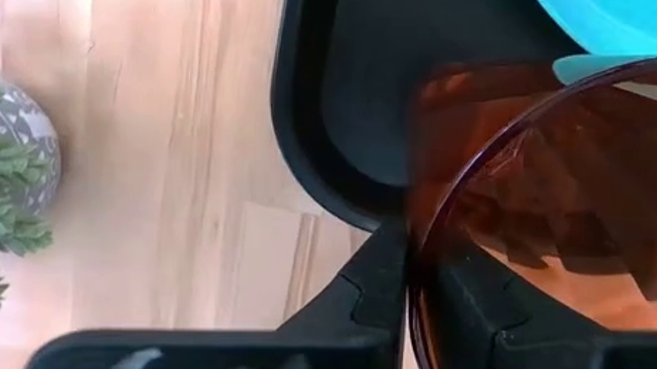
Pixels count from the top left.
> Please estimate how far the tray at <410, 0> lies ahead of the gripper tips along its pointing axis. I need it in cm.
14.6 cm
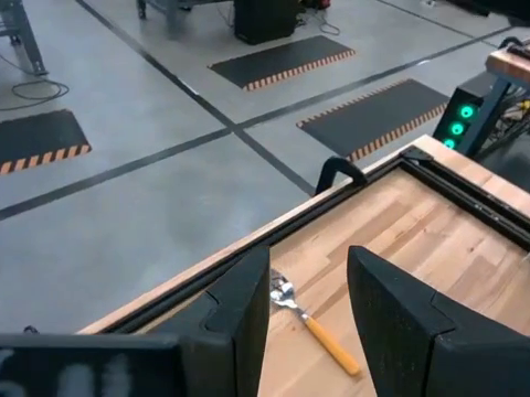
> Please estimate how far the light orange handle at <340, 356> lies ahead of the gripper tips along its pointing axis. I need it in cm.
29.1 cm
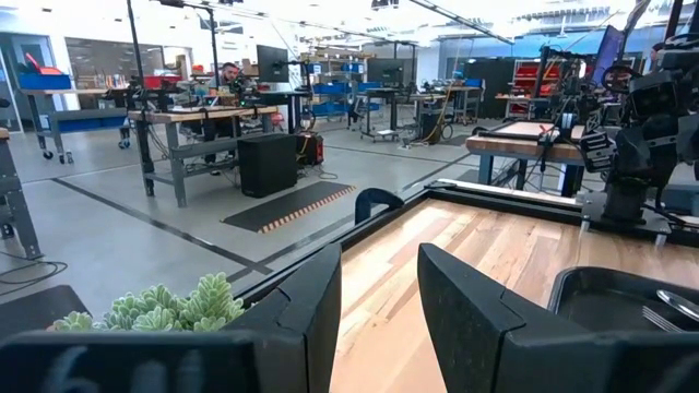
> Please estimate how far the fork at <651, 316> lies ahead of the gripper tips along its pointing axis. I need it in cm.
22.2 cm
